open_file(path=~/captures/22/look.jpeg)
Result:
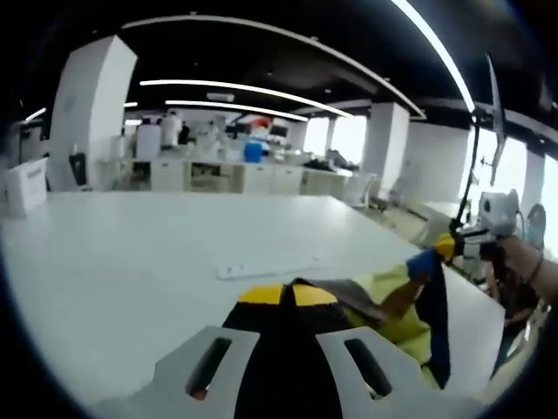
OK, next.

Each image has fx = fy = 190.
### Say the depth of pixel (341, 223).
0.76 m

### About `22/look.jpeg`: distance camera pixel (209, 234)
0.51 m

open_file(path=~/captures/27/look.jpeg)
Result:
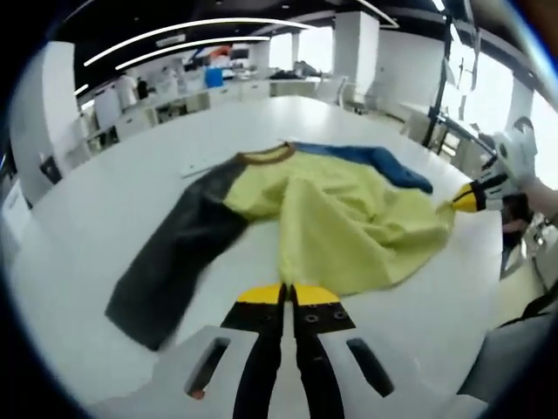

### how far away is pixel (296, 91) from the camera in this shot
2.53 m

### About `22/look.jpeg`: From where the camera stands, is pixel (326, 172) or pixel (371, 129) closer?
pixel (326, 172)

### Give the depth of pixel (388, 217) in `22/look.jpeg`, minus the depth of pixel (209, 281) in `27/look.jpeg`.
3.08 m

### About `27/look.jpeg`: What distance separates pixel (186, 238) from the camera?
0.21 m

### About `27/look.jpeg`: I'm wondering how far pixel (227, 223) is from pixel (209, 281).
0.08 m

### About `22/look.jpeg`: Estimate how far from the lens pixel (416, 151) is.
3.68 m

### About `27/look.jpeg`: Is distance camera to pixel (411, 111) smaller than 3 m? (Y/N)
Y

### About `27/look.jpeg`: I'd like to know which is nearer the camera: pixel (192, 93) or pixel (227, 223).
pixel (227, 223)

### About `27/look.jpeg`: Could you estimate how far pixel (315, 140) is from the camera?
0.46 m

